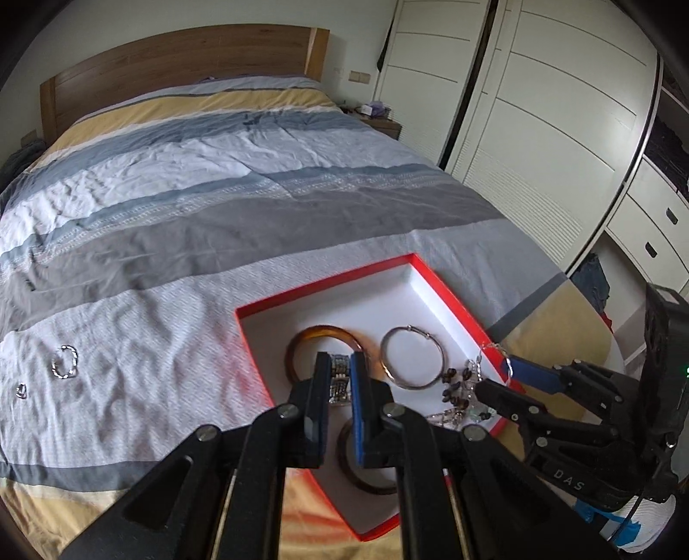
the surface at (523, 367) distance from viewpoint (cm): 16.1
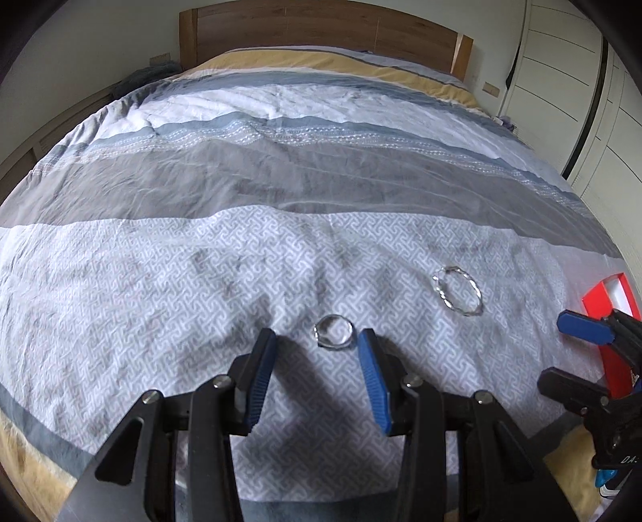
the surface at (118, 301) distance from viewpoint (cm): 11.7
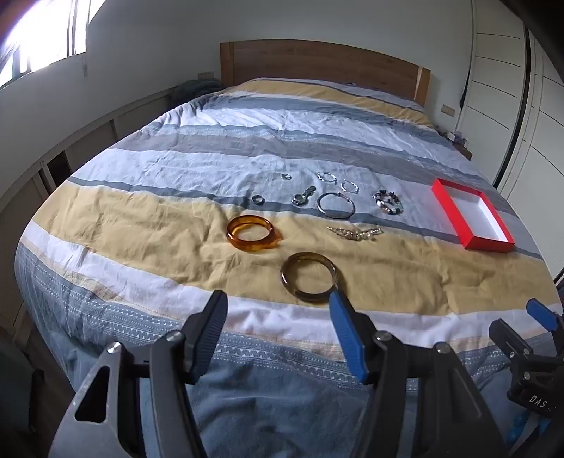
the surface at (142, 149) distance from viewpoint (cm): 55.5
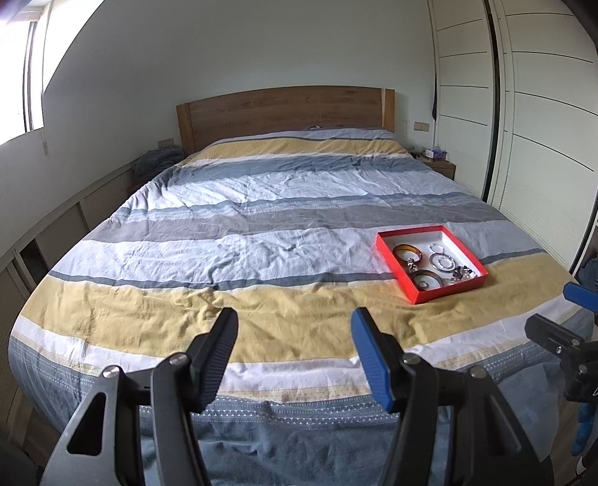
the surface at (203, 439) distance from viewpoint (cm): 21.7
